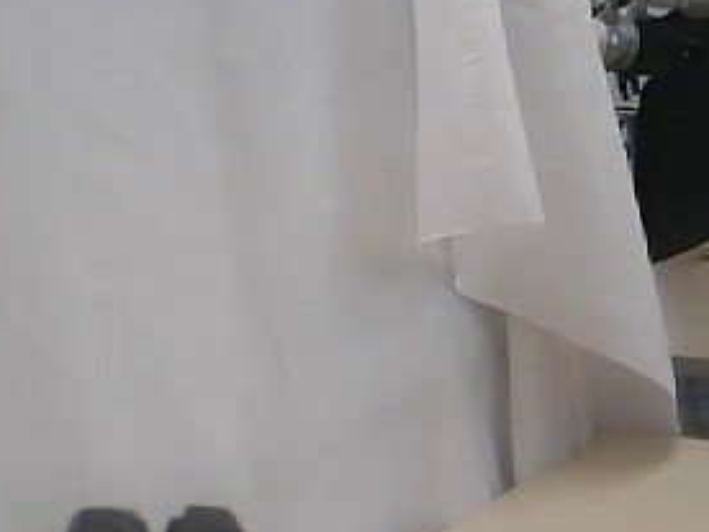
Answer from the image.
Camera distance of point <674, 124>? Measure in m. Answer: Roughly 1.977 m.
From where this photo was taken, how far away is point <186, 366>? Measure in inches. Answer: Roughly 32.9 in.
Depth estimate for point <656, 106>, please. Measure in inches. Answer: Roughly 76.6 in.
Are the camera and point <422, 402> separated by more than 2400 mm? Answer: No.
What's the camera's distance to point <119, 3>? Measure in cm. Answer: Roughly 76.9 cm.
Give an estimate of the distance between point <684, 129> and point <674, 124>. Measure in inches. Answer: Roughly 1.1 in.
